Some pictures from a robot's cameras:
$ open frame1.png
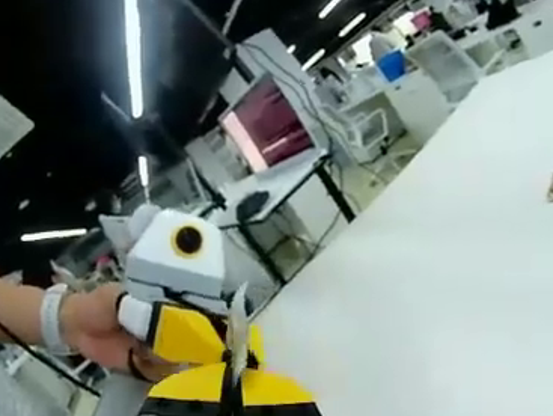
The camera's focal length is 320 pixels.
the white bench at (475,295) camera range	0.27 meters
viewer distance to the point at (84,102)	2.93 meters
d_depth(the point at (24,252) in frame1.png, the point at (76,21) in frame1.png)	2.27 meters
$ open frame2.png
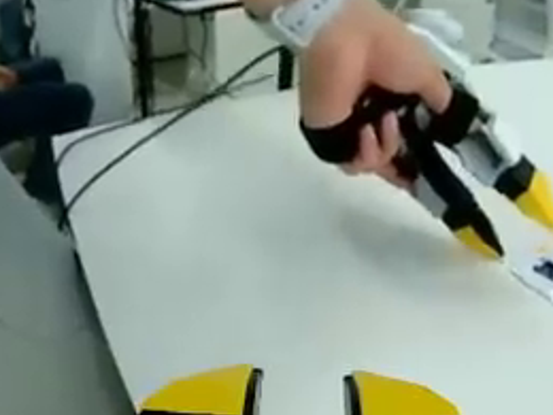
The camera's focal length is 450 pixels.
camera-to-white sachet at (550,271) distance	0.32 meters
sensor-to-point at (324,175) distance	0.43 meters
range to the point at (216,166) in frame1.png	4.55 meters
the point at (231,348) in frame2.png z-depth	0.26 meters
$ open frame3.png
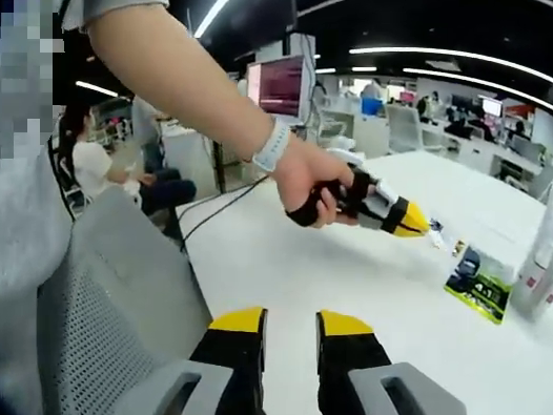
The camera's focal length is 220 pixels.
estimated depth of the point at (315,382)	0.16 meters
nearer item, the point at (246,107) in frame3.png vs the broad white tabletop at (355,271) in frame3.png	the point at (246,107) in frame3.png
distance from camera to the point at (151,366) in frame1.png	0.22 meters
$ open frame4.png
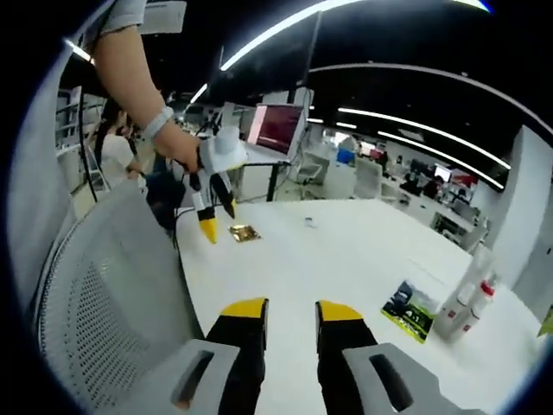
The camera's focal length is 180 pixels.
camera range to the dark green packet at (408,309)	0.27 meters
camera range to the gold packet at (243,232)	0.42 meters
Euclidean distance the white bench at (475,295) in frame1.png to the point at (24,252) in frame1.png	5.92 meters
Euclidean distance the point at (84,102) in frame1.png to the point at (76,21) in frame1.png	1.25 meters
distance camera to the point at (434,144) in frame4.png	3.75 meters
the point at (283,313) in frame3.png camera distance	0.24 meters
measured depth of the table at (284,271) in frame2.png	0.32 meters
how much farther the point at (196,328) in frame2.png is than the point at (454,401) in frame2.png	0.04 meters
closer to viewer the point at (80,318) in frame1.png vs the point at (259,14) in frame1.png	the point at (80,318) in frame1.png
